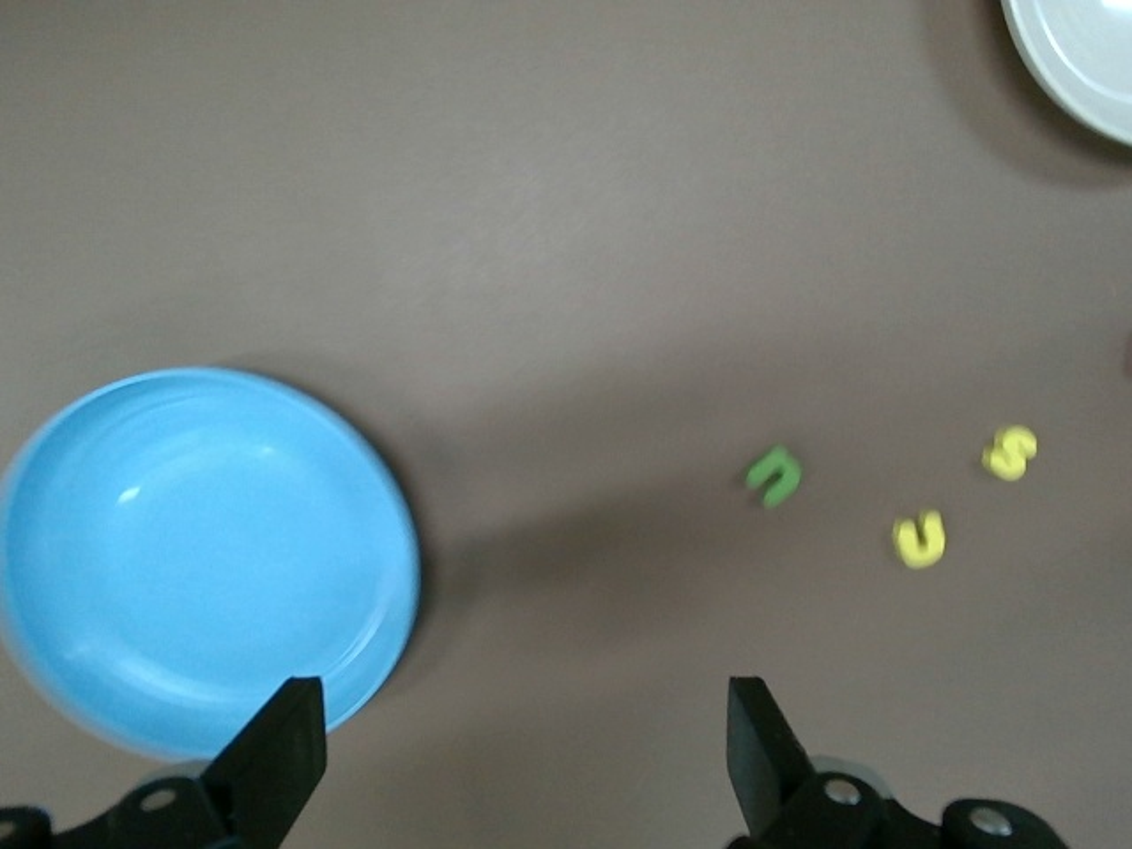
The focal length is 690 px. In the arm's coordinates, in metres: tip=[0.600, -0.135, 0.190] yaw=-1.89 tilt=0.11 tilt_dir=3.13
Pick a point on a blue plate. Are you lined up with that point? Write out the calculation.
Blue plate: pixel (209, 540)
Spot straight below the gripper: (538, 481)
Gap right in the image ≈ -0.167 m
Gap up in the image ≈ -0.024 m
Image right, in the arm's axes = (cos(yaw), sin(yaw)) = (cos(-1.89), sin(-1.89)) = (-0.314, -0.949)
Image up, in the arm's axes = (-sin(yaw), cos(yaw)) = (0.949, -0.314)
Move = gap right * image right + gap up * image up = -0.167 * (-0.314, -0.949) + (-0.024) * (0.949, -0.314) = (0.030, 0.166) m
Target = tip + move = (0.600, -0.135) + (0.030, 0.166) = (0.630, 0.031) m
Distance to move = sqrt(0.030^2 + 0.166^2) = 0.169 m
Lined up (within 0.02 m)? 0.169 >= 0.02, so no
